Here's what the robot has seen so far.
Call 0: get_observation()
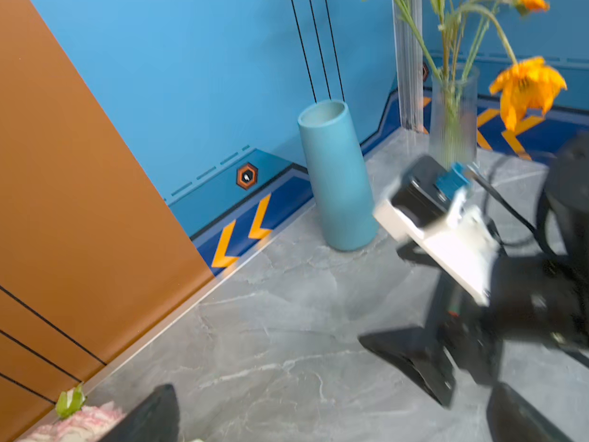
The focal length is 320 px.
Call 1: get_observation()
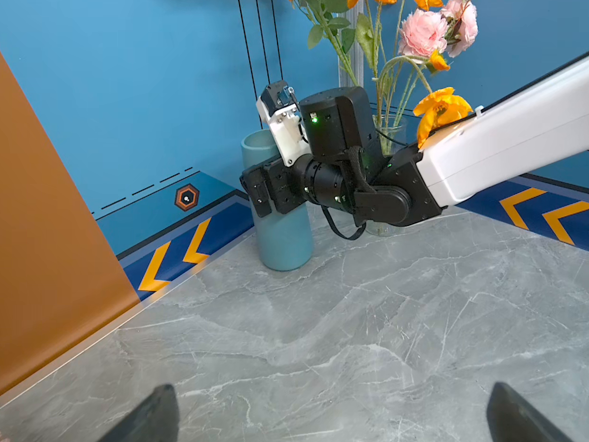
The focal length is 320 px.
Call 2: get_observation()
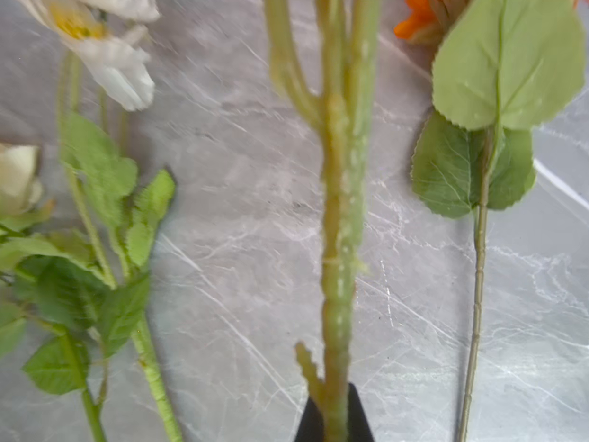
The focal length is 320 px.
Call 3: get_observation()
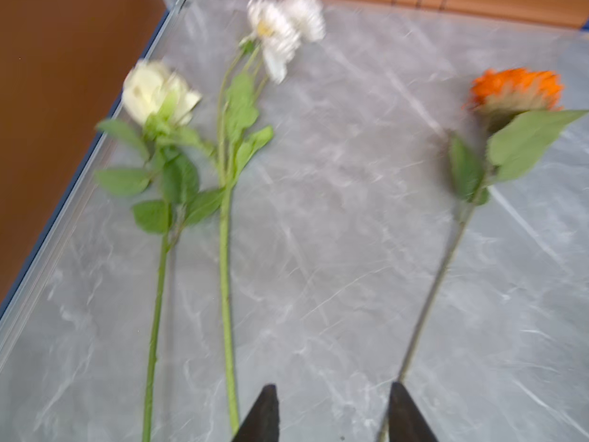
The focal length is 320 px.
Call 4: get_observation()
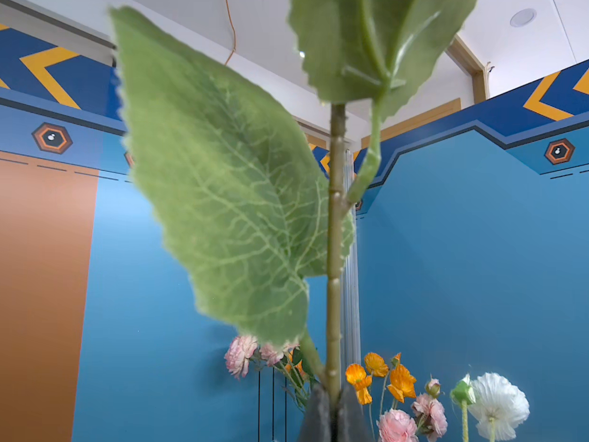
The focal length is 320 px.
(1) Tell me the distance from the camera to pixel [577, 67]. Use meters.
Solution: 0.525
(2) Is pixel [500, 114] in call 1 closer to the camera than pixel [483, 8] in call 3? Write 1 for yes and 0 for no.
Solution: 1
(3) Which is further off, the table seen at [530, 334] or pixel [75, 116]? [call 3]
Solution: pixel [75, 116]
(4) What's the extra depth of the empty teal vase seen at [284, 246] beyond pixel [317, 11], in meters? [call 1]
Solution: 0.093
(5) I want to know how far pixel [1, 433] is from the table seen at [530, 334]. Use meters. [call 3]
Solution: 0.452
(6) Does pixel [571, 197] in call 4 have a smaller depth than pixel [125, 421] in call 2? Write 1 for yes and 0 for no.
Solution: 0
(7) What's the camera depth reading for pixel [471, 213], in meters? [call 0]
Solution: 0.207
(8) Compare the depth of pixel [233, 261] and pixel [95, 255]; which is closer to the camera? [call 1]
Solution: pixel [95, 255]
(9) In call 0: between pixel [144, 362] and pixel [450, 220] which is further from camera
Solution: pixel [144, 362]
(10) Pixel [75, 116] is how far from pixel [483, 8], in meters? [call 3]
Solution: 0.566
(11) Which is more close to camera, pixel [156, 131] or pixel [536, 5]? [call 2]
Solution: pixel [536, 5]
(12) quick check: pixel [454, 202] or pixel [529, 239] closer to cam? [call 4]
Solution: pixel [529, 239]
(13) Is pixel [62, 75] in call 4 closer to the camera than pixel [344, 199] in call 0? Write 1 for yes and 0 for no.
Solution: 0
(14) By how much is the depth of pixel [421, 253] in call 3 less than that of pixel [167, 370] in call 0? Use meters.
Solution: 0.181
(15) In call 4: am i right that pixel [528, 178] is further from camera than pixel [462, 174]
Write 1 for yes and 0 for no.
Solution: 0
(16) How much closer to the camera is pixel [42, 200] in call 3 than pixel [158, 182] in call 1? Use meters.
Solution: 0.157
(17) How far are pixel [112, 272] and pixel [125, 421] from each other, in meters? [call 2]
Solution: 0.095
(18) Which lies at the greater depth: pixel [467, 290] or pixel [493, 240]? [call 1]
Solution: pixel [493, 240]
